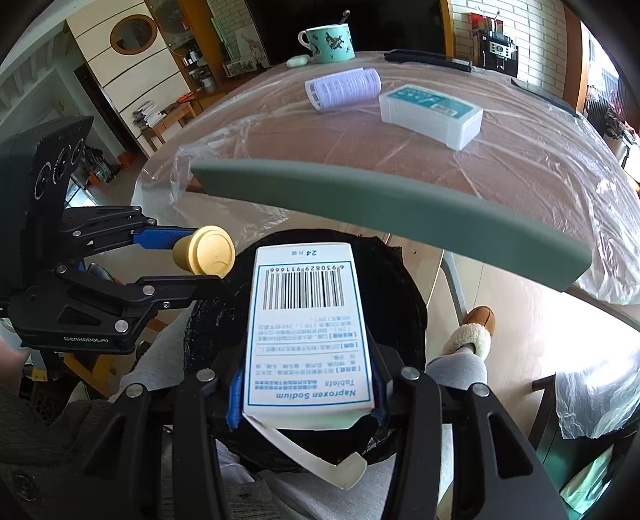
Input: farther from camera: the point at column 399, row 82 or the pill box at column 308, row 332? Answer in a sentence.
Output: Looking at the point at column 399, row 82 and the pill box at column 308, row 332, the one further back is the point at column 399, row 82.
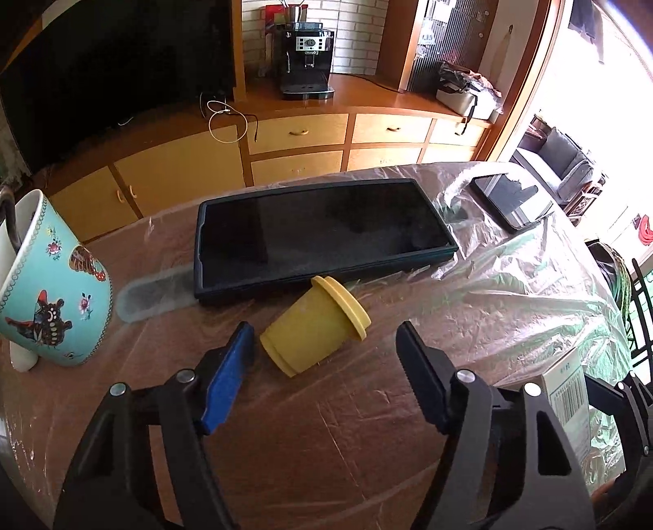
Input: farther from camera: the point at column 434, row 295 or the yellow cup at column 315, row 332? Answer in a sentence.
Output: Looking at the point at column 434, row 295 and the yellow cup at column 315, row 332, the one further back is the point at column 434, row 295.
